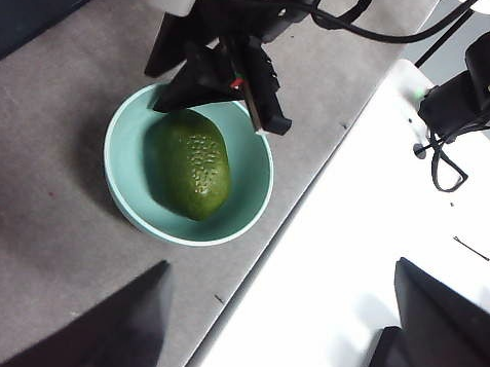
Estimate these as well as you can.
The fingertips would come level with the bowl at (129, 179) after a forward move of 8 in.
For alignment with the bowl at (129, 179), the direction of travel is left.
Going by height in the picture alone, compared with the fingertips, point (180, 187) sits higher.
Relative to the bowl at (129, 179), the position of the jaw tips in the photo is lower.
